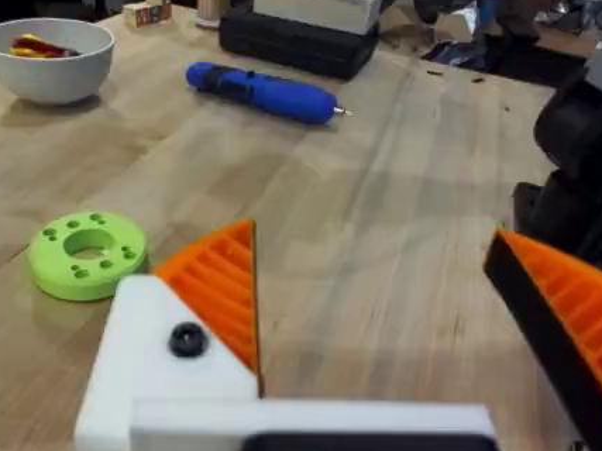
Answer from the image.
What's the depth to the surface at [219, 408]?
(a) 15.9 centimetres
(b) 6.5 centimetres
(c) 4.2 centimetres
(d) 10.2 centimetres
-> (d)
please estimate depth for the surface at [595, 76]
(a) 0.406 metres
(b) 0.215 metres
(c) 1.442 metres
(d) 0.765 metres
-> (a)
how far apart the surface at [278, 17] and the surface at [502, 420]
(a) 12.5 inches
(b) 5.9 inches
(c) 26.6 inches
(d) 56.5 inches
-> (c)
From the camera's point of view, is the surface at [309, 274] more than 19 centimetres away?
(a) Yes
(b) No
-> (a)
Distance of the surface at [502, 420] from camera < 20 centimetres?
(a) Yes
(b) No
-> (b)
